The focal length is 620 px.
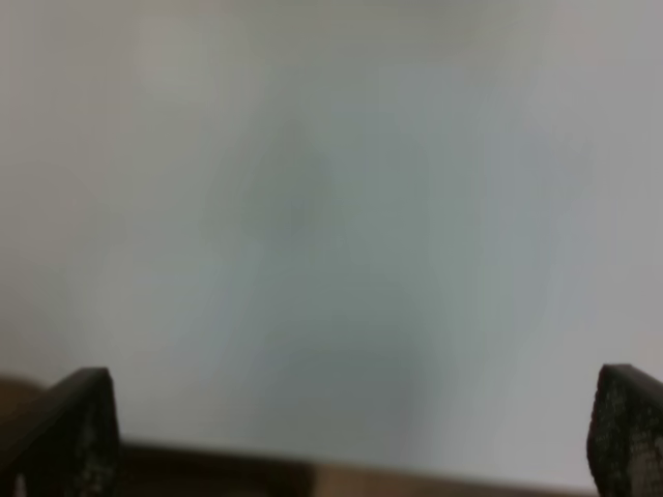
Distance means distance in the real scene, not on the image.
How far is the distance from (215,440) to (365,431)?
2.98 inches

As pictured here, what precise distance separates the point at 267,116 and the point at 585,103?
0.518 ft

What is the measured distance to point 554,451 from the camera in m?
0.308

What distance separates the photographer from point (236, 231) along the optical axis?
30.6 cm

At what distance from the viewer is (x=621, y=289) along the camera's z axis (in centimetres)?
30.7

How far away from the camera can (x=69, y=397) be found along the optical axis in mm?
103

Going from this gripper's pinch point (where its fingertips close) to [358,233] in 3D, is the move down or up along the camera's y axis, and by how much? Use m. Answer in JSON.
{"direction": "up", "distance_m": 0.040}

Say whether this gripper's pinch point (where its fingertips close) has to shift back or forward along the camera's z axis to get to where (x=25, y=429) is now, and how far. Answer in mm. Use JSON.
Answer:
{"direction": "back", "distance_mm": 27}

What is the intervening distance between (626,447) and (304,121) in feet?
0.767

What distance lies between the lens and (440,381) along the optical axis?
0.311 metres

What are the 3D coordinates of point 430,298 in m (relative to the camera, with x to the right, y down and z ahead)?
(0.050, 0.023, 0.306)

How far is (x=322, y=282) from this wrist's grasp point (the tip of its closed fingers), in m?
0.187

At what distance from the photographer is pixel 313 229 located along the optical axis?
12.03 inches

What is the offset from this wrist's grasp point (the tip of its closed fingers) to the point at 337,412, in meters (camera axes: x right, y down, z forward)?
(-0.001, 0.050, 0.195)

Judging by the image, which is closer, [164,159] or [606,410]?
[606,410]

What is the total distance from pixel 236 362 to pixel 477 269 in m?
0.128

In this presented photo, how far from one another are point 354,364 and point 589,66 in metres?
0.189

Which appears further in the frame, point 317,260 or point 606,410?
point 317,260

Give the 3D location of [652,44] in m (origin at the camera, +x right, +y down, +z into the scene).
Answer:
(0.161, -0.104, 0.314)

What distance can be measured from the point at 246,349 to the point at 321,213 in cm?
7.8

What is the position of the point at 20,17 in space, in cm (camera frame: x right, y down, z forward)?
(-15.8, -12.0, 32.1)

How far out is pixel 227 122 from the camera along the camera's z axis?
309 millimetres

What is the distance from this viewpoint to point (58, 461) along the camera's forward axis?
9.7cm

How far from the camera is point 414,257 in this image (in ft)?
1.002
